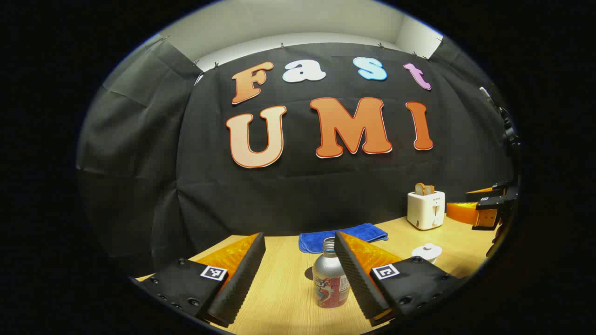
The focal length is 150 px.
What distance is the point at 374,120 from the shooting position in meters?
0.71

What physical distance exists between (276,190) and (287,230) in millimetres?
248

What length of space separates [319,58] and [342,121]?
0.61m

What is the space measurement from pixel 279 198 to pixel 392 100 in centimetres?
98.3

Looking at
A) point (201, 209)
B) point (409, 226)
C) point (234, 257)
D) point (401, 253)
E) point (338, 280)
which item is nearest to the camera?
point (234, 257)

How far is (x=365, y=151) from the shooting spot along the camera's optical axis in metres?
0.71

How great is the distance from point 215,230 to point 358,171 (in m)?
0.88

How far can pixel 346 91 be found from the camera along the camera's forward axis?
2.383 ft

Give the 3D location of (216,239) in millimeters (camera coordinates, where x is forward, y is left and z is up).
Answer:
(708, 488, -470)

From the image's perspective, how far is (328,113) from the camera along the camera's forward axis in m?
0.70

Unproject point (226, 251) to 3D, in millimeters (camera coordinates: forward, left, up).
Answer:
(98, 60, -78)

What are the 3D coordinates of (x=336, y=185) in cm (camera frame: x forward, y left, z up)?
(70.7, -19.0, -8.6)

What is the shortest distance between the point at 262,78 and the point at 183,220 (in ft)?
3.83

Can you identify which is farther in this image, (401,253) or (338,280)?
(401,253)

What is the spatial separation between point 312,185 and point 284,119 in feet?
1.32

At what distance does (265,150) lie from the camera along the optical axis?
0.72 metres

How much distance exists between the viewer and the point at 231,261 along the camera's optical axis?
0.08 metres

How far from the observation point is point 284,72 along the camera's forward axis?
2.491ft

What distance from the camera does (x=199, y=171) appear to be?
0.73 m

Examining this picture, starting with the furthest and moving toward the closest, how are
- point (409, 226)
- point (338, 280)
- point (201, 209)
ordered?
point (201, 209)
point (409, 226)
point (338, 280)

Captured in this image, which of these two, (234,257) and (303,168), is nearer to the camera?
(234,257)

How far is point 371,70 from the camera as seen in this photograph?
2.429 feet

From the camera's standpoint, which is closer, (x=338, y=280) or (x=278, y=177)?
(x=338, y=280)
